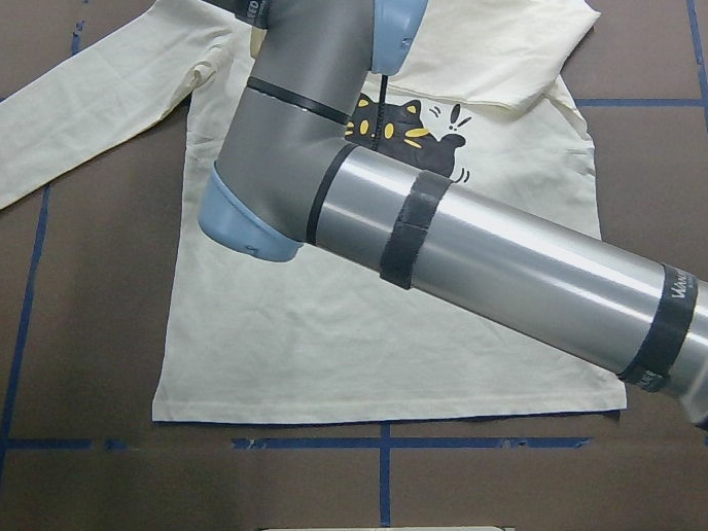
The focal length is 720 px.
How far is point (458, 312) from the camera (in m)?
0.803
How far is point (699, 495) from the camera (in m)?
0.740
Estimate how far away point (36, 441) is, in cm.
75.6
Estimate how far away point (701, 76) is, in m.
0.915
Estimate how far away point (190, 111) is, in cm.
88.9
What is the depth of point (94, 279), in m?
0.819
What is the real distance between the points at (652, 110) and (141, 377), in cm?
67.7
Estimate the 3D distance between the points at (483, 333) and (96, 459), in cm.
42.6
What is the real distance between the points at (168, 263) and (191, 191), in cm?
8.9
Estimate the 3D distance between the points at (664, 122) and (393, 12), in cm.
53.8
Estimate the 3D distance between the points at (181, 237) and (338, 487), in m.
0.327
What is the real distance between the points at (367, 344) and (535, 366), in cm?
18.5
